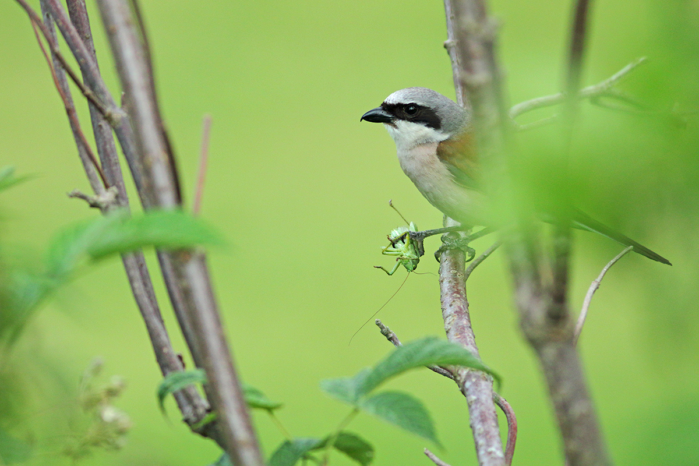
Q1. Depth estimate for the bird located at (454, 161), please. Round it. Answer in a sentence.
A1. The range from the camera to the bird located at (454, 161) is 0.41 m.

